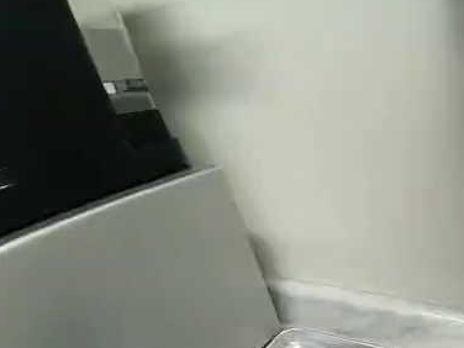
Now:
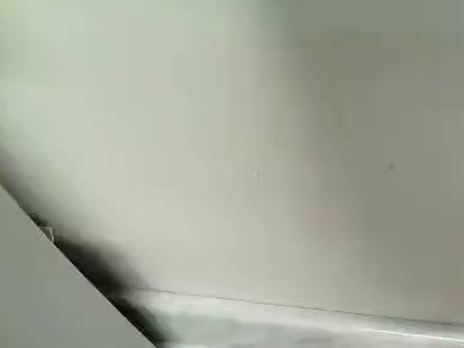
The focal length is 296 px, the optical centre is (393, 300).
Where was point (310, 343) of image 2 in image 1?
[410, 331]
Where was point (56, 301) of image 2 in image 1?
[237, 270]
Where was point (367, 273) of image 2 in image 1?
out of view
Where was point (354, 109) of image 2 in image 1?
out of view
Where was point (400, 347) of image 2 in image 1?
out of view
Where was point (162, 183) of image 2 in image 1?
[331, 190]
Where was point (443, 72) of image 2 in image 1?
out of view
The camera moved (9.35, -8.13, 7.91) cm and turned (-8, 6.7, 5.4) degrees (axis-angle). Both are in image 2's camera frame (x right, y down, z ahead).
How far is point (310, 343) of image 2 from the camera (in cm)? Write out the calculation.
Same point in image 1: (410, 331)
Lens distortion: small
With the camera's turn undone = (410, 331) rotated by (8, -6.7, -5.4) degrees = (376, 289)
Shift in x = 376 - 310 = 66 px
Pixels from centre = 376 - 393 = -17 px
Depth = (focal length * move right - pixels from centre * move ahead) / shift = (296 * 9.35 - (-17) * 7.91) / 66 = (2767.6 - (-134.47)) / 66 = 2902.07 / 66 = 44.0 cm
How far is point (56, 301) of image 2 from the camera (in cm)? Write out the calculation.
Same point in image 1: (237, 270)
Lens distortion: too large to triangulate
Depth by eye: about 32.8 cm
